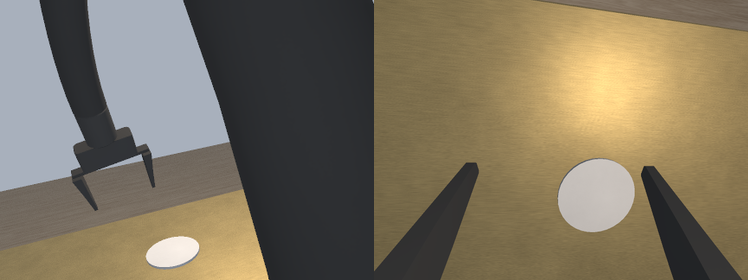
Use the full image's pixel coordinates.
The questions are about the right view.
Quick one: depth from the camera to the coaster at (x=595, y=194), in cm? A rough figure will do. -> Roughly 24 centimeters.
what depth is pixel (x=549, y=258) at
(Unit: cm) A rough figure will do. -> Roughly 25 centimeters.
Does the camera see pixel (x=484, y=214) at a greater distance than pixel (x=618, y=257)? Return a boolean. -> False
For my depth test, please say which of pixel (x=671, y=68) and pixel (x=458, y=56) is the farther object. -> Pixel (x=671, y=68).
